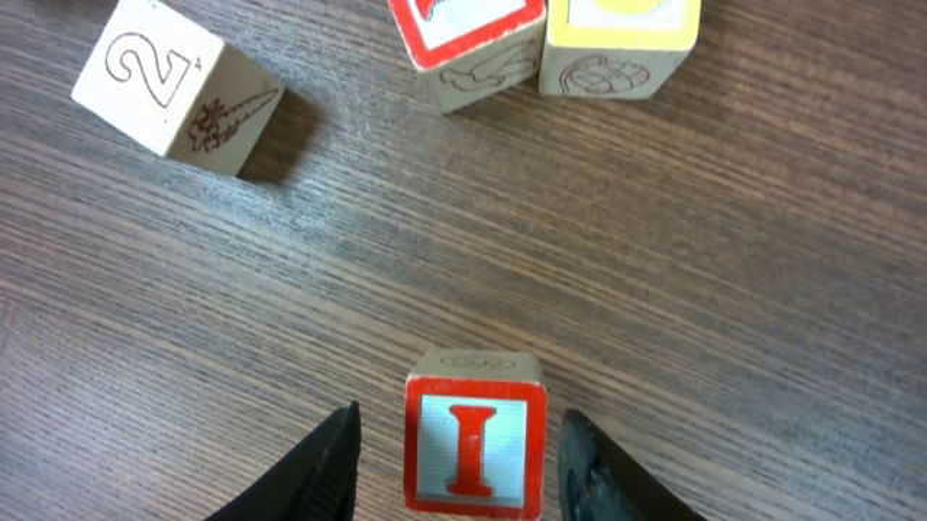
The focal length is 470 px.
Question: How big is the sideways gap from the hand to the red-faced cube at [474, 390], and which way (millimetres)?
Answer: right: 3 mm

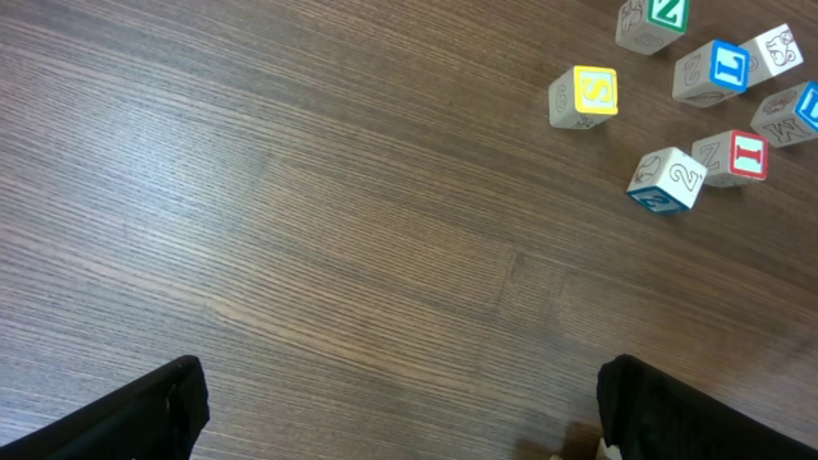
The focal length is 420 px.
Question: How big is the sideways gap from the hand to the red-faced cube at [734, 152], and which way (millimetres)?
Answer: right: 214 mm

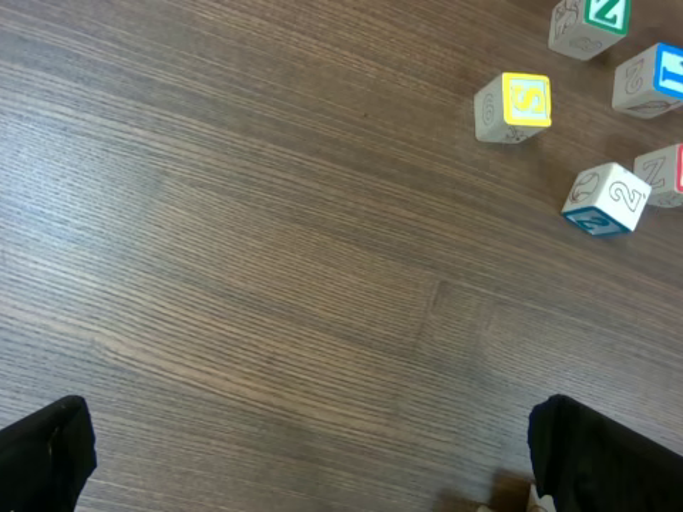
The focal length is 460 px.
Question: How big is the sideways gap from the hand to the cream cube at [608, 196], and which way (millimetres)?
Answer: right: 163 mm

